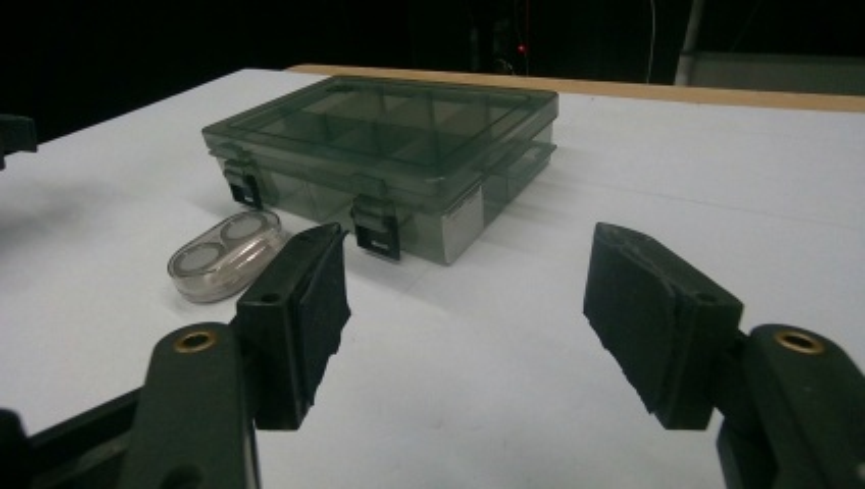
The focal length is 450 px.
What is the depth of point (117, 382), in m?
0.188
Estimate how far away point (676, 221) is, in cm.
23.1
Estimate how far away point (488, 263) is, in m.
0.221
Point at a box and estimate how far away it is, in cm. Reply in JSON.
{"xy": [400, 157], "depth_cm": 21.6}
